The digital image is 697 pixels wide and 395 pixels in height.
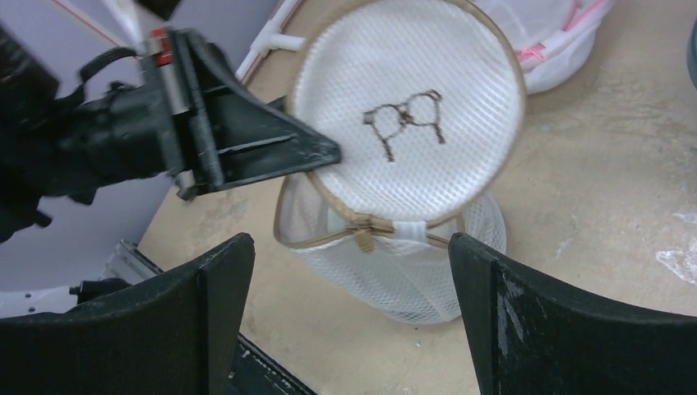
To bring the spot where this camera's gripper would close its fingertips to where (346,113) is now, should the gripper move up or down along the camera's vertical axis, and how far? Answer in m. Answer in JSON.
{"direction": "up", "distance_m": 0.076}

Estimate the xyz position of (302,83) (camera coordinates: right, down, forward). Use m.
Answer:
(-0.035, -0.079, 0.235)

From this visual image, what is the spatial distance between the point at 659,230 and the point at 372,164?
0.808ft

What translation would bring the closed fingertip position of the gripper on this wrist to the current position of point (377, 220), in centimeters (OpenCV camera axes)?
(1.6, -0.4, 8.8)

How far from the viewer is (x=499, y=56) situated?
228mm

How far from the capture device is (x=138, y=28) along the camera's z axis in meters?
0.204

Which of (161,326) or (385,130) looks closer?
(161,326)

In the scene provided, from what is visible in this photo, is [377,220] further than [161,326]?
Yes

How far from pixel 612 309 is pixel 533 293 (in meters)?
0.016

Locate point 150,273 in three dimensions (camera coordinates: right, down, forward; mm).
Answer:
(-356, 122, 617)

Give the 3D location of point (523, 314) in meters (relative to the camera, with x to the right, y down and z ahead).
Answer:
(0.041, 0.027, 0.086)

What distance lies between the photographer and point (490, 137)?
240 millimetres

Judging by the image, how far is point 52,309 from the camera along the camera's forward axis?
1.226 ft

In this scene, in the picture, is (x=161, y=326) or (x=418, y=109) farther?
(x=418, y=109)

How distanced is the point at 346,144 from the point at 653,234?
26.3 cm

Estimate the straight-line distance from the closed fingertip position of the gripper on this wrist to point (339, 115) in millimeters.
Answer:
119

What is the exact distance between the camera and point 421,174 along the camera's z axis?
0.246m

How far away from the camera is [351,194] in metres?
0.243

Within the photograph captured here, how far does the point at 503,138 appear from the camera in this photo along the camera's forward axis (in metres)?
0.239

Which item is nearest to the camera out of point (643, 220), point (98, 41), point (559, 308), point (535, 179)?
point (559, 308)

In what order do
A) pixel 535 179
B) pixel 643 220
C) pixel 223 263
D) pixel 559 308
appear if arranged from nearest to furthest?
pixel 559 308 < pixel 223 263 < pixel 643 220 < pixel 535 179

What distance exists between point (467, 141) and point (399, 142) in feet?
0.150

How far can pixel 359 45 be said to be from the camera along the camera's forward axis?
23.2 cm

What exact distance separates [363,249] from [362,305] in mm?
176

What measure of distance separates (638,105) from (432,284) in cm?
26.4

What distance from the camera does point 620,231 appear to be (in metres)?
0.302

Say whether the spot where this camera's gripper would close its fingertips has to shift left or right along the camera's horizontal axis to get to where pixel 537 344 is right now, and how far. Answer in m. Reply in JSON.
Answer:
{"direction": "right", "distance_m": 0.042}
